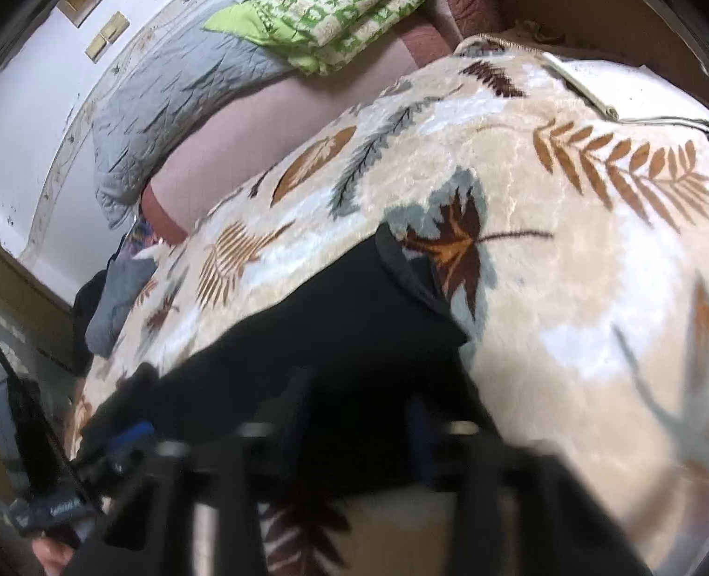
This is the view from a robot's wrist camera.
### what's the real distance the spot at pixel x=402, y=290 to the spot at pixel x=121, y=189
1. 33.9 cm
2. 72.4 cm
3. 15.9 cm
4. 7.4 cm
2. 72.4 cm

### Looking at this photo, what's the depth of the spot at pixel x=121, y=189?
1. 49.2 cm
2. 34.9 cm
1. 49.2 cm

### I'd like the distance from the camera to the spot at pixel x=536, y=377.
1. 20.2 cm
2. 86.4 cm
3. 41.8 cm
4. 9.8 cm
4. 9.8 cm

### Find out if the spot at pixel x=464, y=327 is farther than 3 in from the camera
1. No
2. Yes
2. Yes

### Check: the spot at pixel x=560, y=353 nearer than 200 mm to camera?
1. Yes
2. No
1. Yes

